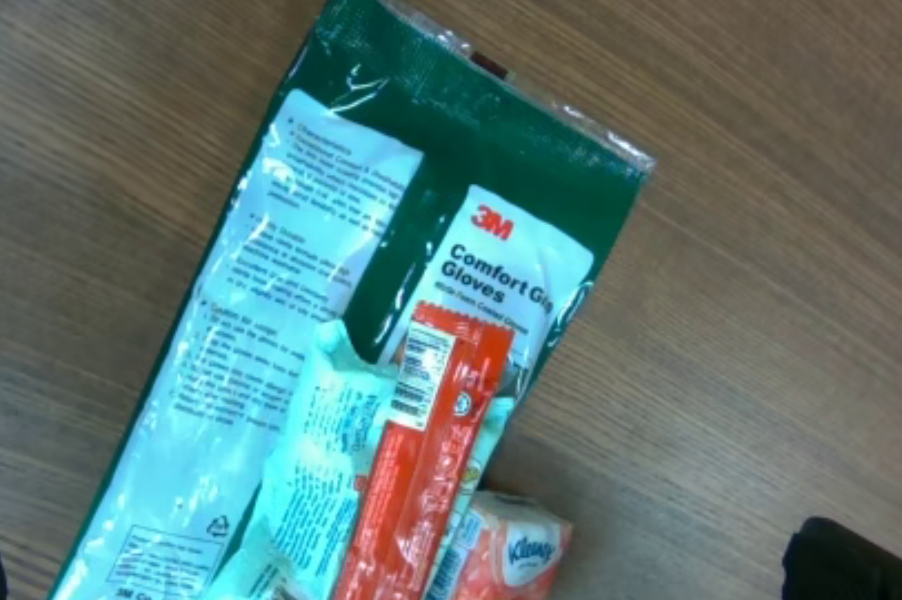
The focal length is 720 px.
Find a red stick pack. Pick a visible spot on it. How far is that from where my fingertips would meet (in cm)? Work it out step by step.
Where the fingertips would meet: at (402, 566), depth ≈ 9.5 cm
Red stick pack: at (456, 345), depth ≈ 23.0 cm
Forward = object depth - fingertip depth = 23.0 - 9.5 = 13.5 cm
Right of the fingertips ≈ 1.6 cm
Down from the fingertips ≈ -2.3 cm
Total distance = √(forward² + right² + down²) = √(13.5² + 1.6² + (-2.3)²) = 13.8 cm
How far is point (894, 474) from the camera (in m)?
0.351
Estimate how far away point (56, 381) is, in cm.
24.8
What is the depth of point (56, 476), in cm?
25.2
